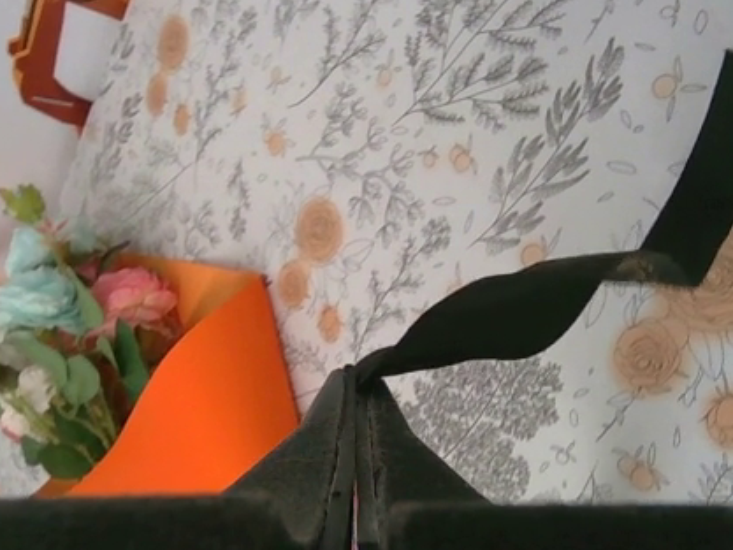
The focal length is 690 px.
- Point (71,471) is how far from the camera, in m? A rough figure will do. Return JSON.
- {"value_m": 0.51}
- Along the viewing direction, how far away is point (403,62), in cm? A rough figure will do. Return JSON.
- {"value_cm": 36}
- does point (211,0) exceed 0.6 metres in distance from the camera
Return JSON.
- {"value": false}
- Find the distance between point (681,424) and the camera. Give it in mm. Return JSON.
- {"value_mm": 277}
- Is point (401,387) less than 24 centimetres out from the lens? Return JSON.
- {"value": false}
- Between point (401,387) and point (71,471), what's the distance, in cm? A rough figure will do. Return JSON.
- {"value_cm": 29}
